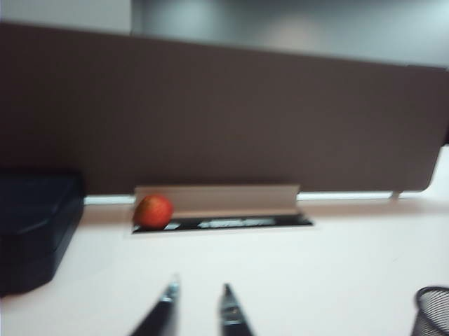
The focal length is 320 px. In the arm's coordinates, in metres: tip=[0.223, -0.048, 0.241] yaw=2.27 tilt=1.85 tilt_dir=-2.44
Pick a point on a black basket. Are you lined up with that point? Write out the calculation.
Black basket: pixel (432, 299)
Where the gripper would land, going straight down: below the image
Gap right in the image ~ 0.223 m
Gap up in the image ~ 0.207 m
Image right, in the arm's axes = (cos(yaw), sin(yaw)) = (cos(2.27), sin(2.27)) = (-0.644, 0.765)
Image up, in the arm's axes = (-sin(yaw), cos(yaw)) = (-0.765, -0.644)
Move = gap right * image right + gap up * image up = 0.223 * (-0.644, 0.765) + 0.207 * (-0.765, -0.644) = (-0.302, 0.037) m
Goal = tip + move = (0.223, -0.048) + (-0.302, 0.037) = (-0.079, -0.011) m
Distance to move = sqrt((-0.302)**2 + 0.037**2) = 0.304 m
Lined up (within 0.02 m)? 0.304 >= 0.02, so no
